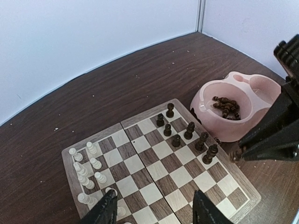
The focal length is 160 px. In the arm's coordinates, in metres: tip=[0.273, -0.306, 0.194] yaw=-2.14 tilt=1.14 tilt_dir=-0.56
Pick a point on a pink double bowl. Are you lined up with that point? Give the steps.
Pink double bowl: at (205, 121)
Where the gripper would land, going straight down: (157, 216)
Offset right in the image ≈ 0.102 m
Offset up in the image ≈ 0.180 m
Image right, in the arm's axes = (cos(yaw), sin(yaw)) = (cos(-2.14), sin(-2.14)) = (-0.539, -0.842)
Image up, in the arm's axes = (-sin(yaw), cos(yaw)) = (0.842, -0.539)
Move = offset right × image right + offset up × image up = 0.102 × (-0.539, -0.842) + 0.180 × (0.842, -0.539) = (0.097, -0.183) m
Target = tip + move = (0.273, -0.306) + (0.097, -0.183) = (0.370, -0.489) m
Length of the move = √(0.097² + (-0.183)²) = 0.207 m
Lined up (within 0.02 m)? 0.207 ≥ 0.02, so no
